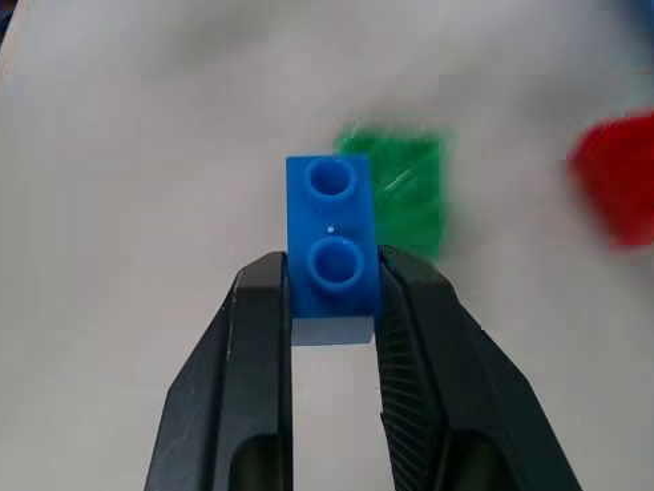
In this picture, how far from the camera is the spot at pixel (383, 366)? Approximately 9.1 cm.
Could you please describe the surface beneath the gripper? It is a plain, light grey or off-white surface.
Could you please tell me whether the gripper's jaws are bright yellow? No, they aren't.
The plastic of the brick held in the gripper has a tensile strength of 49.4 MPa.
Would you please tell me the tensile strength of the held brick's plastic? 49.4 MPa
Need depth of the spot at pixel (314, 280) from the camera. Roughly 8.8 cm.
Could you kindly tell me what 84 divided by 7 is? 12
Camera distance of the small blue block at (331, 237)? Roughly 9.1 cm.
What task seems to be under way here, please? The gripper seems to be picking up or moving a blue toy brick.
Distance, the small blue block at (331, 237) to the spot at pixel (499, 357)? It's about 3.4 cm.
